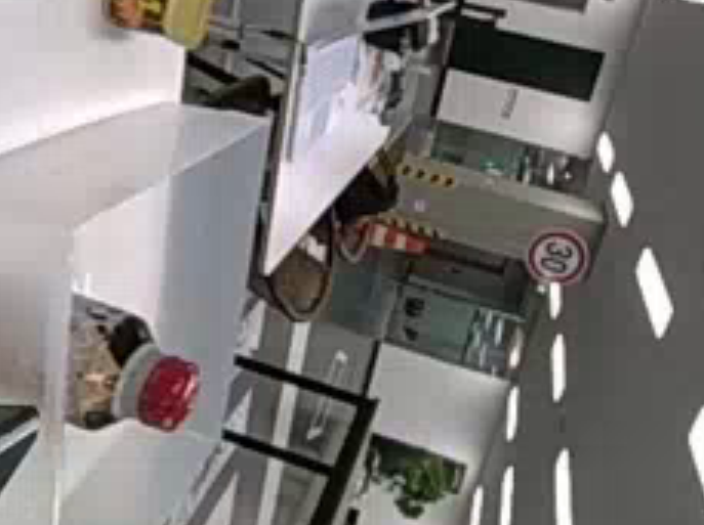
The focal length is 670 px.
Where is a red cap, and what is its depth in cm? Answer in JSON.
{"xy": [170, 391], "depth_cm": 34.5}
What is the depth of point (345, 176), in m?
1.93
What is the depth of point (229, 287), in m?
0.61
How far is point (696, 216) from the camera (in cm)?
499.8
